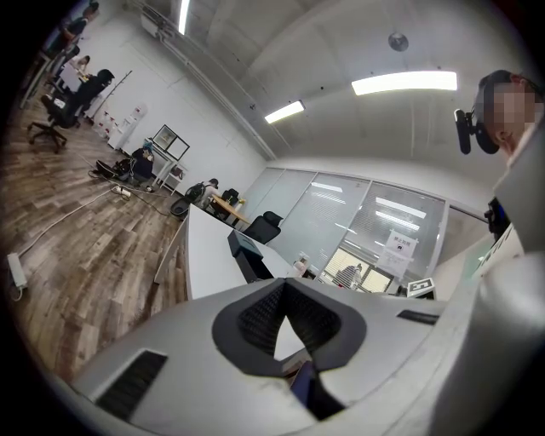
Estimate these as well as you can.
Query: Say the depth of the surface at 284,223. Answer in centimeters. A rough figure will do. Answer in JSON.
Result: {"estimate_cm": 237}
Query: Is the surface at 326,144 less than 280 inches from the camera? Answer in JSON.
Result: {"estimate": true}
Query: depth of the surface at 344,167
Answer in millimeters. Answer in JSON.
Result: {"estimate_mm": 2266}
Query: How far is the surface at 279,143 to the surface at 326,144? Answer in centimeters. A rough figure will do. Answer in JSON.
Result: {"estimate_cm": 187}
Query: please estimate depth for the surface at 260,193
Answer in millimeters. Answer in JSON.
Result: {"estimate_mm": 3420}
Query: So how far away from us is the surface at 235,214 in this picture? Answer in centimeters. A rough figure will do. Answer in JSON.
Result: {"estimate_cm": 211}
